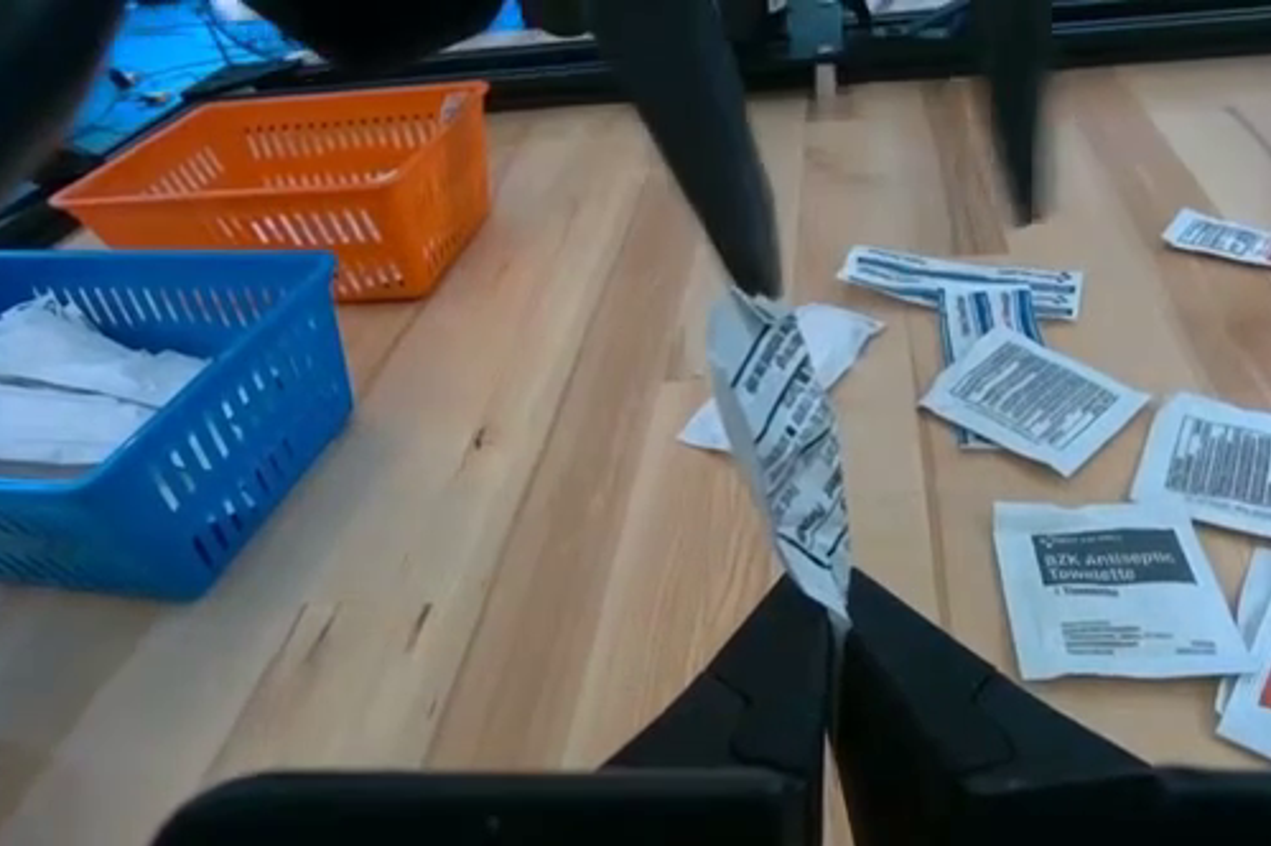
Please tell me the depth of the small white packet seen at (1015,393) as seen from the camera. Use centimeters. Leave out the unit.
27
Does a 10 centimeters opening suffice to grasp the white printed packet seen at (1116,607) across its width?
yes
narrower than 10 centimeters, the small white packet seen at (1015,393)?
yes
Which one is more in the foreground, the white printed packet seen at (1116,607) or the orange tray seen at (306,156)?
white printed packet
